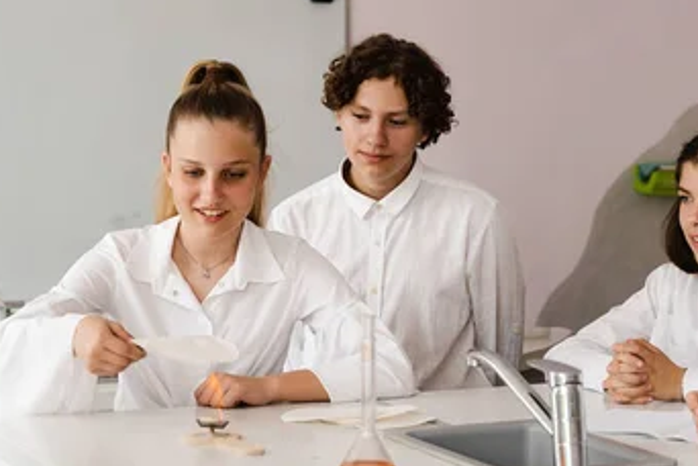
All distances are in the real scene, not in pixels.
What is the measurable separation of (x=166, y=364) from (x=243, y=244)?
25 cm

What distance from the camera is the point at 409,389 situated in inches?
114

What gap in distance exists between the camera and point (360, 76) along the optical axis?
3.46 metres

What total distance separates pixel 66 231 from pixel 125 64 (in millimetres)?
453

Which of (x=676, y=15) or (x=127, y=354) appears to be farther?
(x=676, y=15)

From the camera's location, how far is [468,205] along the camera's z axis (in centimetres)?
357

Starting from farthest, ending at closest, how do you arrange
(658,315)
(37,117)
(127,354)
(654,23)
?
(654,23) > (37,117) > (658,315) > (127,354)

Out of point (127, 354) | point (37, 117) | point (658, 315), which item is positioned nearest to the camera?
point (127, 354)

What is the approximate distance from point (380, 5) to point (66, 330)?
2.12 m

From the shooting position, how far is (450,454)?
7.40 ft

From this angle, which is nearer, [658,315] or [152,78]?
[658,315]

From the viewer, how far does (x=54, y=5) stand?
4170mm

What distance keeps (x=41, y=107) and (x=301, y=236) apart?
943 millimetres

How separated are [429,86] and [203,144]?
809 mm

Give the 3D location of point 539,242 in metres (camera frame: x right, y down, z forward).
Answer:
(0.55, 0.03, 4.74)

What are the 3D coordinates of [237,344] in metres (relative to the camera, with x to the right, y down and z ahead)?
(-0.19, 0.19, 2.86)

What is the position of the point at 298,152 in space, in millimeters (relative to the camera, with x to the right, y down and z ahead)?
(-134, -217, 4442)

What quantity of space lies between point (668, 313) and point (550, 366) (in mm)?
1201

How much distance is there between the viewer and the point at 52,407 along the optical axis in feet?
8.83

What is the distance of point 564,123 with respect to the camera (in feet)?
15.7

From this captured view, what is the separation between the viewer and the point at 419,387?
348 centimetres

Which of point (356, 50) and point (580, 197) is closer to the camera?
point (356, 50)

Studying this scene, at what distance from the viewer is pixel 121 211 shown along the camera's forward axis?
13.9 feet
